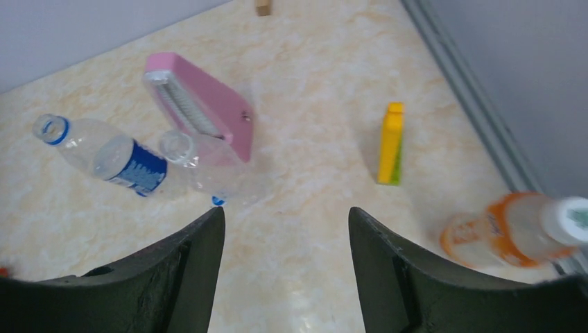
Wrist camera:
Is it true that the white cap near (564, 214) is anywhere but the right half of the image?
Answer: No.
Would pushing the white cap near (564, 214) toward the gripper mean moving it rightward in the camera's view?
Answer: No.
